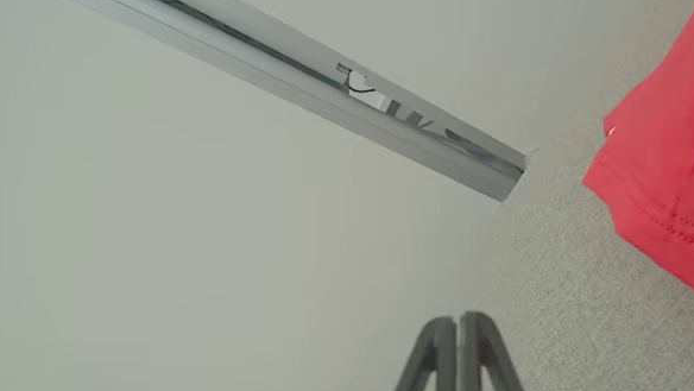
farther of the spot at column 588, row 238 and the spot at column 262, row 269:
spot at column 262, row 269
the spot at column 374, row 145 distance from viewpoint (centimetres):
74.7
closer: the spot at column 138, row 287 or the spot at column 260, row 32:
spot at column 260, row 32
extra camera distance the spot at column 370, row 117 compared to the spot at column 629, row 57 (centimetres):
37.2
